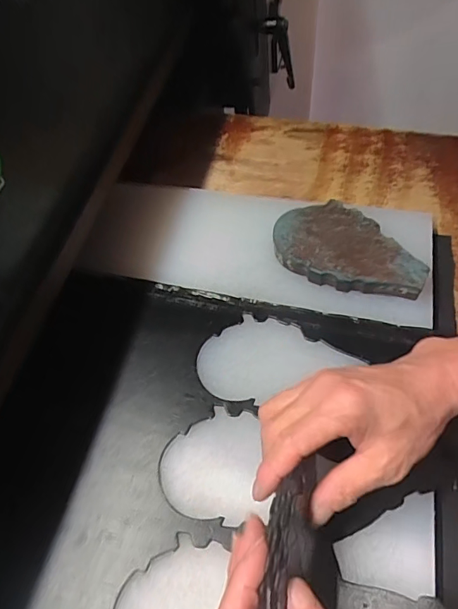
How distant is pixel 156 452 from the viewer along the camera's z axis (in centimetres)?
38.2

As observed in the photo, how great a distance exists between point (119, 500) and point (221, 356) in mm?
144

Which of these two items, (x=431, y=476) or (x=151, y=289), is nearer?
(x=431, y=476)

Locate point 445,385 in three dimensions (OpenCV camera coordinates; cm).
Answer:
(14.3, 5.4, 31.0)

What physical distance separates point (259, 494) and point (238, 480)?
0.216 feet

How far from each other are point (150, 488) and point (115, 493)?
0.027 meters

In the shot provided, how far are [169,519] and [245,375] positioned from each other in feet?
0.431

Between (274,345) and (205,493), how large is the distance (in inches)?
5.55

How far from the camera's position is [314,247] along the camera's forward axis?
18.28 inches

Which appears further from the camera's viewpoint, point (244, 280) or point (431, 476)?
point (244, 280)

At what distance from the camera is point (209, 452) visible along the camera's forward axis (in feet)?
1.247

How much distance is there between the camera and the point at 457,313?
47.4 centimetres

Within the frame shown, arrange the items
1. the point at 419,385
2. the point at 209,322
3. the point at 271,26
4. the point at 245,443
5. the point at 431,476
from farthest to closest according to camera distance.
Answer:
the point at 271,26 > the point at 209,322 > the point at 245,443 > the point at 431,476 > the point at 419,385

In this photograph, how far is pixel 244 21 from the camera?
2.282 feet

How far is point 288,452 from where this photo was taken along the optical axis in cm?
29.2

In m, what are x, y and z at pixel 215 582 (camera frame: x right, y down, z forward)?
(-0.009, 0.194, 0.327)

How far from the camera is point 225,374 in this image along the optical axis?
0.416m

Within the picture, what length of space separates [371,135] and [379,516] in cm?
47.3

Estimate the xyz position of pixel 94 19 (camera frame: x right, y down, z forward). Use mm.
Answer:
(-214, -454, 747)

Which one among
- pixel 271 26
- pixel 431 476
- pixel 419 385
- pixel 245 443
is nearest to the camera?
pixel 419 385

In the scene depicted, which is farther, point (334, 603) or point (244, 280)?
point (244, 280)

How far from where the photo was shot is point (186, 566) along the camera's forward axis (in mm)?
333

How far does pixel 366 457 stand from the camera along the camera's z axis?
0.990 feet
